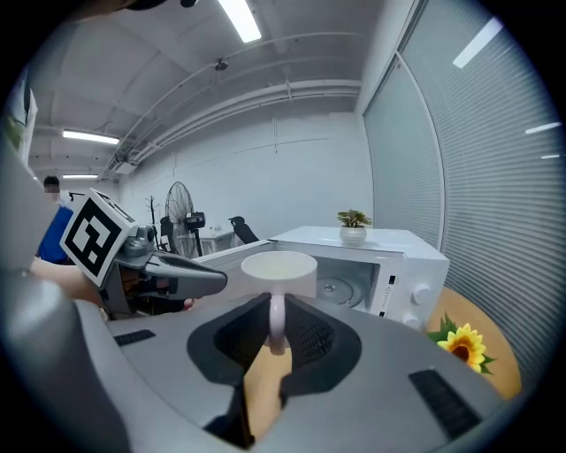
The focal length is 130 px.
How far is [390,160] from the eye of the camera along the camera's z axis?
1.083 metres

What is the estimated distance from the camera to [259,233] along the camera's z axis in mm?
2172

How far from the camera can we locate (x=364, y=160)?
1.661 m

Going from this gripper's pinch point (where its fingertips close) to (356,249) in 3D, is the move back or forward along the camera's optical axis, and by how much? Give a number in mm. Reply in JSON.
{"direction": "forward", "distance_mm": 163}

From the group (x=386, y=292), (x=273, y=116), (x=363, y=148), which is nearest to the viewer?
(x=386, y=292)

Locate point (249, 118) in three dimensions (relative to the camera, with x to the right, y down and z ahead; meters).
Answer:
(-0.557, -1.942, 1.950)

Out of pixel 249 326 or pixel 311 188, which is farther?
pixel 311 188

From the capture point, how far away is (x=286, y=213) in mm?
2038

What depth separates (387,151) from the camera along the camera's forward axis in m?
1.097

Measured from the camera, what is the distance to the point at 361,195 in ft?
5.673

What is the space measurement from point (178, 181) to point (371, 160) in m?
3.601

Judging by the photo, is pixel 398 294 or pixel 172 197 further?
pixel 172 197

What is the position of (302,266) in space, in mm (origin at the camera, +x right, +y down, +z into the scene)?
(20, 37, 121)

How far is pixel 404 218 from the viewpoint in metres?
0.969

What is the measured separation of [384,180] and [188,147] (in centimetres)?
353.2

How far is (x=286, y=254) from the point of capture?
0.138 meters

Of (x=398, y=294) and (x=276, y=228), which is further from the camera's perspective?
(x=276, y=228)

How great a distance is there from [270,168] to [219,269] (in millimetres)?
2015

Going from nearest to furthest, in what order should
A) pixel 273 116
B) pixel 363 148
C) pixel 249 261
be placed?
1. pixel 249 261
2. pixel 363 148
3. pixel 273 116

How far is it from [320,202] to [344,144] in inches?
38.38

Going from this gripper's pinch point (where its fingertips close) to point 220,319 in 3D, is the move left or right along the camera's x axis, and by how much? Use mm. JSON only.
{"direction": "left", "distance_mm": 27}

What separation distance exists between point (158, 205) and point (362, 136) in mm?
4465

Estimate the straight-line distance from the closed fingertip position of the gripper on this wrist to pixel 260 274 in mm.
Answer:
17

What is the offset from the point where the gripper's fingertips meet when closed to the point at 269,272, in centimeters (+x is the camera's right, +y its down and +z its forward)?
(-0.4, -1.3, 1.0)

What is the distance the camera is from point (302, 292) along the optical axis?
0.367 feet

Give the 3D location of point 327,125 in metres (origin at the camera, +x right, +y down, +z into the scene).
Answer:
(0.733, -1.616, 1.745)

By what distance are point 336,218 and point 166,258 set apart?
198.2 centimetres
